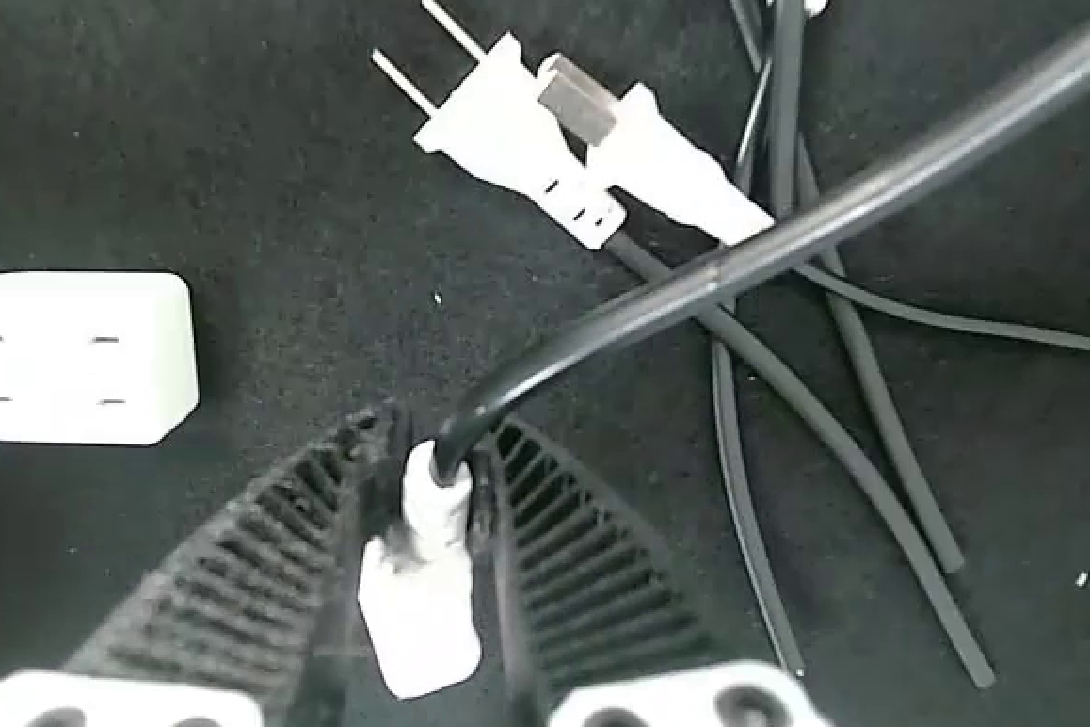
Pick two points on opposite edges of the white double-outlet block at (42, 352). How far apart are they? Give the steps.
Physical span ≈ 3.3 cm
Endpoints: (42, 272), (42, 443)
Apparent span = 443 − 272 = 171 px
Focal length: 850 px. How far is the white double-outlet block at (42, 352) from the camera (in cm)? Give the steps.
Depth = focal length × physical span / apparent span = 850 × 3.3 / 171 = 16.4 cm
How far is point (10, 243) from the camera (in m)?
0.169
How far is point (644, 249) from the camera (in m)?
0.159
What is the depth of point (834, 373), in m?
0.163
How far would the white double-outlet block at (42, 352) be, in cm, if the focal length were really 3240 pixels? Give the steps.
Depth = focal length × physical span / apparent span = 3240 × 3.3 / 171 = 62.5 cm
